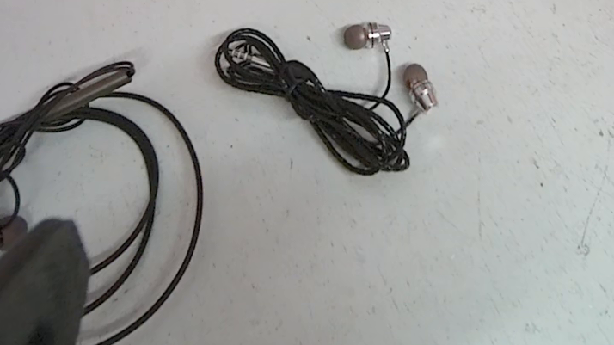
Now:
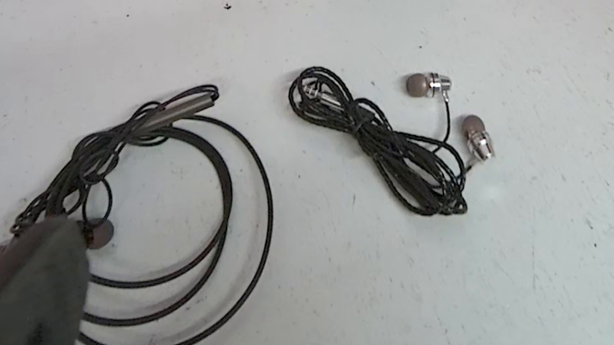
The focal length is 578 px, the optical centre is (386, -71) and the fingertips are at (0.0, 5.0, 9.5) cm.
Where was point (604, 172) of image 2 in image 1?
[550, 109]
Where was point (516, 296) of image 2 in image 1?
[462, 246]
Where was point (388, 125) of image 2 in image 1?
[323, 85]
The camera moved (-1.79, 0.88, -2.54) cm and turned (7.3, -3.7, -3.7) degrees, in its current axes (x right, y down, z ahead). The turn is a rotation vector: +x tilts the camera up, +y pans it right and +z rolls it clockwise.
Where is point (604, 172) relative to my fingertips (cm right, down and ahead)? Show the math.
In image 1: (550, 109)
Lens distortion: small, but non-square pixels can throw off triangulation
Depth ≈ 28.9 cm
Right of the camera ≈ 10.9 cm
Down from the camera ≈ 11.4 cm
Offset = (right, down, depth) − fingertips = (10.9, 11.4, 28.9) − (0.0, 5.0, 9.5) = (10.9, 6.4, 19.4) cm
Would the fingertips close on that exact spot? no
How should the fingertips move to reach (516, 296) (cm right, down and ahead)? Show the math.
In image 1: (462, 246)
Lens distortion: small
Without the rotation = (462, 246) rotated by (-7.3, 3.7, 3.7) degrees = (483, 360)
Shift in y = 360 − 296 = 64 px
Pixels from centre = 360 − (-71) = 431 px
Depth = (focal length × move down − pixels from centre × move ahead) / shift = (578 × 0.88 − 431 × (-2.54)) / 64 = (508.64 − (-1094.74)) / 64 = 1603.38 / 64 = 25.1 cm
Right of the camera ≈ 5.6 cm
Down from the camera ≈ 15.0 cm
Offset = (right, down, depth) − fingertips = (5.6, 15.0, 25.1) − (0.0, 5.0, 9.5) = (5.6, 10.0, 15.6) cm
Would the fingertips close on that exact spot? no
